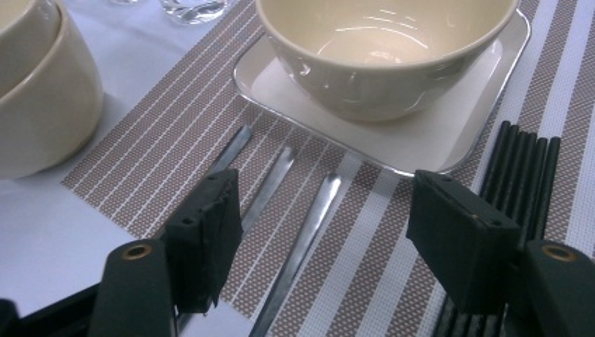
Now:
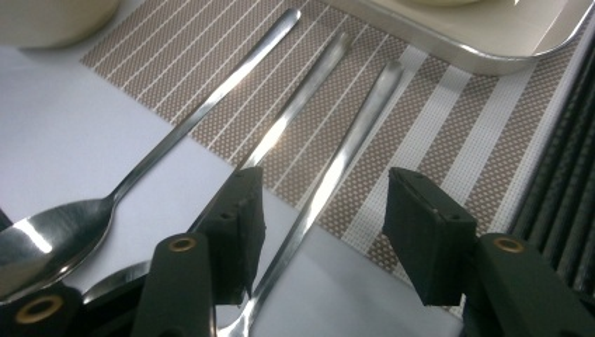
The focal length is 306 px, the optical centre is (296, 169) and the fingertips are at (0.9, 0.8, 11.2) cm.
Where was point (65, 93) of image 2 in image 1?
[46, 216]
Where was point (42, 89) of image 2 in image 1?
[27, 213]
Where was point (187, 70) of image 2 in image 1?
[155, 188]
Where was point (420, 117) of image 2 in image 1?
[356, 223]
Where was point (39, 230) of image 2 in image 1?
out of view
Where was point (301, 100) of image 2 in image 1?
[254, 212]
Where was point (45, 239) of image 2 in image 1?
out of view
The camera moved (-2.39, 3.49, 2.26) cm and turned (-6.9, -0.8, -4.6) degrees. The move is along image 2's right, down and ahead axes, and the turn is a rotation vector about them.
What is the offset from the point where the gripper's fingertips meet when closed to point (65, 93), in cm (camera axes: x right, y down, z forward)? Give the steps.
In image 1: (46, 216)
Lens distortion: small
Without the rotation = (46, 216) rotated by (6.9, 0.8, 4.6) degrees = (53, 159)
Parallax in y = 159 - 93 = 66 px
Pixels from centre = 159 - 169 = -10 px
Depth = (focal length · move down - pixels from centre · move ahead) / parallax = (306 · 3.49 - (-10) · 2.26) / 66 = (1067.94 - (-22.6)) / 66 = 1090.54 / 66 = 16.5 cm
Right of the camera ≈ -12.6 cm
Down from the camera ≈ -4.2 cm
From the fingertips = (right, down, depth) - fingertips = (-12.6, -4.2, 16.5) - (0.9, 0.8, 11.2) = (-13.5, -5.0, 5.3) cm
Would closing now pinch that exact spot? no
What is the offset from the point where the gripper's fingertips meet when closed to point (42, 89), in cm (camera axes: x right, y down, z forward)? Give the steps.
In image 1: (27, 213)
Lens distortion: small
Without the rotation = (27, 213) rotated by (6.9, 0.8, 4.6) degrees = (35, 155)
Parallax in y = 155 - 89 = 66 px
Pixels from centre = 155 - 169 = -14 px
Depth = (focal length · move down - pixels from centre · move ahead) / parallax = (306 · 3.49 - (-14) · 2.26) / 66 = (1067.94 - (-31.64)) / 66 = 1099.58 / 66 = 16.7 cm
Right of the camera ≈ -14.0 cm
Down from the camera ≈ -4.5 cm
From the fingertips = (right, down, depth) - fingertips = (-14.0, -4.5, 16.7) - (0.9, 0.8, 11.2) = (-14.9, -5.3, 5.5) cm
Would closing now pinch that exact spot? no
